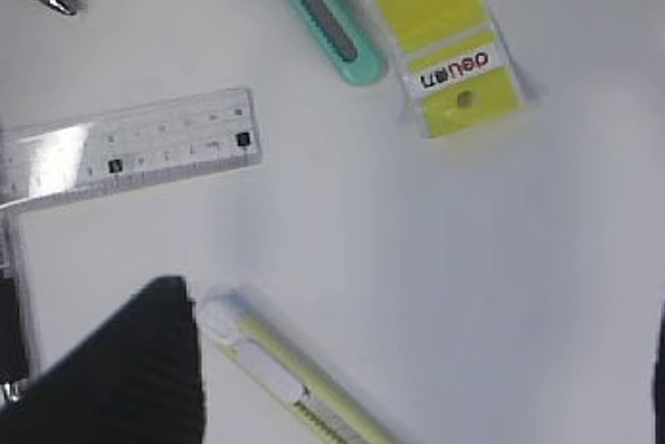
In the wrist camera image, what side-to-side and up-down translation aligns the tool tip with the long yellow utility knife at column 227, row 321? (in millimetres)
left by 66 mm, down by 139 mm
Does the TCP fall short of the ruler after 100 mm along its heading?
yes
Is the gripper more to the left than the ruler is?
no
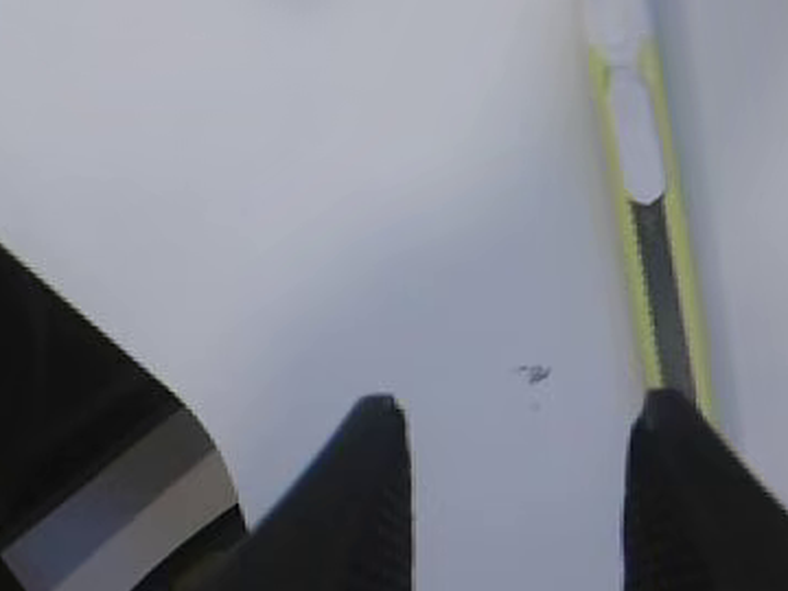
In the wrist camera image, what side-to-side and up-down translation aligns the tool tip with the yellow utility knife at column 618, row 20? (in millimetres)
right by 24 mm, up by 15 mm
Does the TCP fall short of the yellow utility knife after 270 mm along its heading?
no
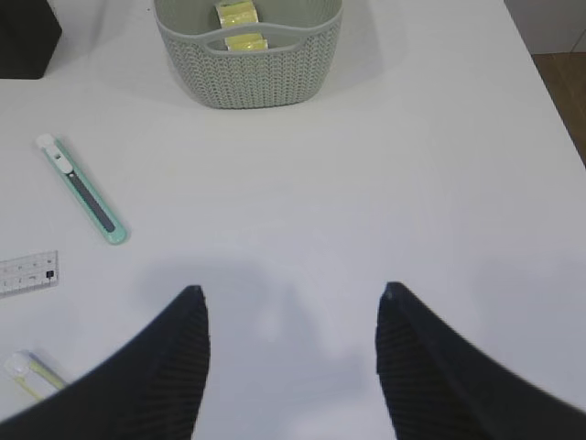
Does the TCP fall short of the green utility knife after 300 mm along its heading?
no
